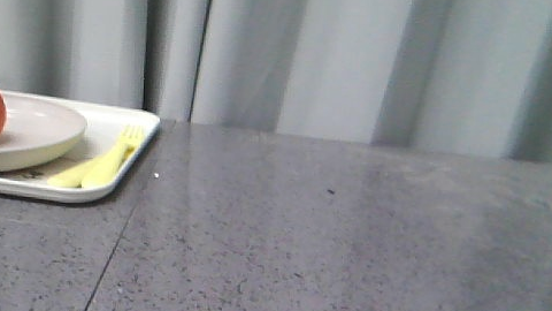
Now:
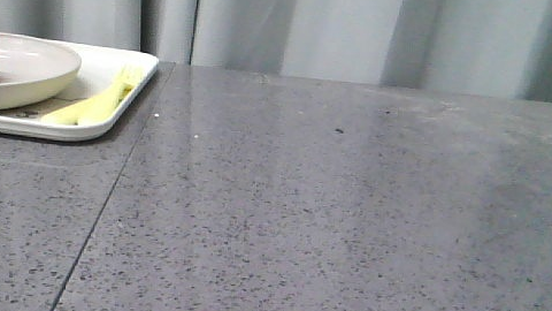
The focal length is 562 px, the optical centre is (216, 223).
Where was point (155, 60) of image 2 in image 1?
[156, 119]
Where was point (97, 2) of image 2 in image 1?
[102, 64]
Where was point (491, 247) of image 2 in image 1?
out of view
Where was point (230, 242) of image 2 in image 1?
[224, 308]
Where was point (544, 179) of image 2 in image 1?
[526, 242]
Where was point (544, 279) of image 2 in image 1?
out of view
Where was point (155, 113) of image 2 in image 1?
[155, 173]
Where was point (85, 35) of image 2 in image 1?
[90, 92]
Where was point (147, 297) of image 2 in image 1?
out of view
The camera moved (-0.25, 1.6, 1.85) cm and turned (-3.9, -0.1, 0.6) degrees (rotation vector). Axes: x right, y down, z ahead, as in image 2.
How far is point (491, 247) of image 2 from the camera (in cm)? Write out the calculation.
Same point in image 1: out of view, so can't triangulate
Depth ≈ 32.3 cm
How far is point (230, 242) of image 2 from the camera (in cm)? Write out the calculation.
Same point in image 1: (224, 308)
Lens distortion: small
Without the rotation = (224, 308) rotated by (3.9, 0.1, -0.6) degrees = (226, 269)
Parallax in y = 269 - 242 = 27 px
Pixels from centre = 269 - 223 = 46 px
Depth = (focal length · move down - pixels from centre · move ahead) / parallax = (562 · 1.6 - 46 · 1.85) / 27 = (899.2 - 85.1) / 27 = 814.1 / 27 = 30.2 cm
